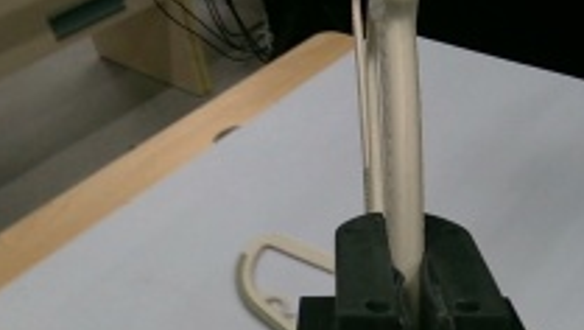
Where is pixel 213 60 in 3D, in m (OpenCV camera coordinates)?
(-0.243, -0.327, 1.993)

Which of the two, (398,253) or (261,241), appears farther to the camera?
(261,241)

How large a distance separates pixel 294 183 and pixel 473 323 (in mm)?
473

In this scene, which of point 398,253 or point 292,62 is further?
point 292,62

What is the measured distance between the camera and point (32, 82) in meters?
2.15

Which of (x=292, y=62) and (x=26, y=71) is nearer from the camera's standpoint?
(x=292, y=62)

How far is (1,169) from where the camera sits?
1.75 metres

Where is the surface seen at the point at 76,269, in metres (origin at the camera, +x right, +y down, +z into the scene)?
(-0.174, 0.086, 0.499)

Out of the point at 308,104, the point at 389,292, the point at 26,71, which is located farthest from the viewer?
the point at 26,71

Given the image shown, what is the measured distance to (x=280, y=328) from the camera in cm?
41.2

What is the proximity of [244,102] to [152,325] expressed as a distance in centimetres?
33.1

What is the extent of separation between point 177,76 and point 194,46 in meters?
0.17

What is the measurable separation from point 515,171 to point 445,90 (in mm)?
148

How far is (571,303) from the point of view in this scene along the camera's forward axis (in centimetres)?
39.5

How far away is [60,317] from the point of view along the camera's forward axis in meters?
0.46

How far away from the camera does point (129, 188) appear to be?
60.6cm

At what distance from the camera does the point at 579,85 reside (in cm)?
60.4

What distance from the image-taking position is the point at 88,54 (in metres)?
2.27

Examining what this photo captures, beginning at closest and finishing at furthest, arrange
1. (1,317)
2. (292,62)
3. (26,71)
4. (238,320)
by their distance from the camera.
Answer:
(238,320), (1,317), (292,62), (26,71)

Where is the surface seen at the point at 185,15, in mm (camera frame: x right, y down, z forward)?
(-292, -413, 1775)

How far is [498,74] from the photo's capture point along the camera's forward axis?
64.3cm

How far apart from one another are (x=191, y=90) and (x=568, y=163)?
1.56m

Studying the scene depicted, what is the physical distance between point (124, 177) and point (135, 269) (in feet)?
0.51
